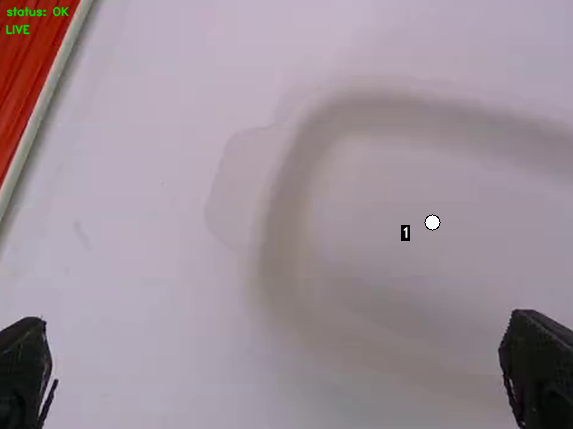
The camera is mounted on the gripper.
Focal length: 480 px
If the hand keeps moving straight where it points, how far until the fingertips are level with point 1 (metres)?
About 0.144 metres
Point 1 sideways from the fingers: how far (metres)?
Right: 0.082 metres
